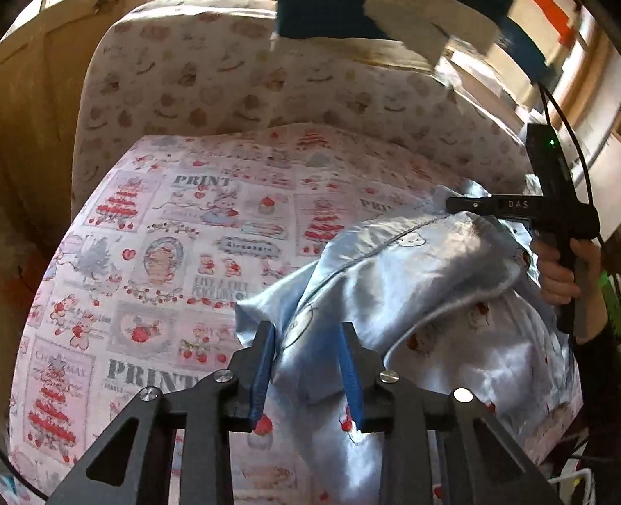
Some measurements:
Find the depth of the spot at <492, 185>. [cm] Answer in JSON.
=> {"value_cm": 46.3}
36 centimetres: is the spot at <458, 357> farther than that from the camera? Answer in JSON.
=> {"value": false}
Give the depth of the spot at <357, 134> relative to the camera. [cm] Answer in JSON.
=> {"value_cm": 35.8}
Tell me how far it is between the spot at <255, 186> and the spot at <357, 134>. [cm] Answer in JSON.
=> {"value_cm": 22.5}
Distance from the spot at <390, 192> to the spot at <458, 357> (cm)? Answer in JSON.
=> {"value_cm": 19.1}
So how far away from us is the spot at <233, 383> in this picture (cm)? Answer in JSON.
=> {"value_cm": 7.0}
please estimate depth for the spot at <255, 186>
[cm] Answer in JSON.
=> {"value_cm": 21.6}
